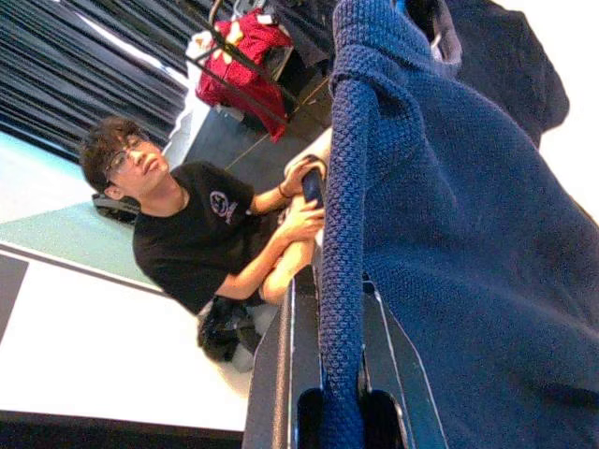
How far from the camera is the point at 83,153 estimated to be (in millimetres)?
933

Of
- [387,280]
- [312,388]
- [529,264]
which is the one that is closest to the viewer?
[312,388]

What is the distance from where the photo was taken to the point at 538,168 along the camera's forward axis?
151 mm

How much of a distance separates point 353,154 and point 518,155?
94 millimetres

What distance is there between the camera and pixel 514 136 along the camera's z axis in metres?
0.136

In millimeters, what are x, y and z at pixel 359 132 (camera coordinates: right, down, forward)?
(13, -19, 80)

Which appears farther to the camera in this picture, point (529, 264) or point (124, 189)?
point (124, 189)

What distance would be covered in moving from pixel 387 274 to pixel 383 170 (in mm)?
31

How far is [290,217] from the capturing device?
105.1cm

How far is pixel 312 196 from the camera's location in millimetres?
1048

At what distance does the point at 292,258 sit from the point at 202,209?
301mm

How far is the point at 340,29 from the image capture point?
9.4 centimetres

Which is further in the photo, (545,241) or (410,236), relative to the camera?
(545,241)

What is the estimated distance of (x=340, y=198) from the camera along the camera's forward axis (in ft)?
0.249

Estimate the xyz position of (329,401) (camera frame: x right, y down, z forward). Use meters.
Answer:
(0.006, 0.032, 0.067)

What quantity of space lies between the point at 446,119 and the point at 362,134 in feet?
0.182

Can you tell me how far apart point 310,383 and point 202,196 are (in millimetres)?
1090

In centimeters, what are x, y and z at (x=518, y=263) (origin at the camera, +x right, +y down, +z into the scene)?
(9.0, 1.8, 15.3)

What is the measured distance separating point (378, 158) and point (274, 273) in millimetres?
995

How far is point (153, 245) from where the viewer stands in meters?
1.052

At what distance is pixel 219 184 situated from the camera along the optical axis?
1.169m

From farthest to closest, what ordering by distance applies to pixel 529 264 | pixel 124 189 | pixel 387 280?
pixel 124 189, pixel 529 264, pixel 387 280

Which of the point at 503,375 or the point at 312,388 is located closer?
the point at 312,388
